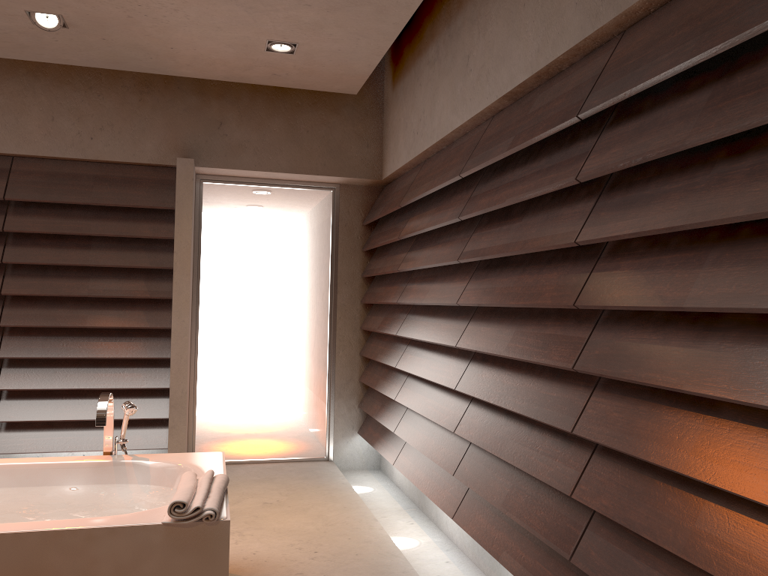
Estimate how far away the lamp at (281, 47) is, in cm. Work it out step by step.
Opposite edges: (266, 45), (296, 49)
Real span ≈ 16.1 cm
Apparent span = √((296 − 266)² + (49 − 45)²) = 30 px
Focal length ≈ 670 px
Depth = focal length × real span ÷ apparent span = 670 × 16.1 ÷ 30 = 359.6 cm
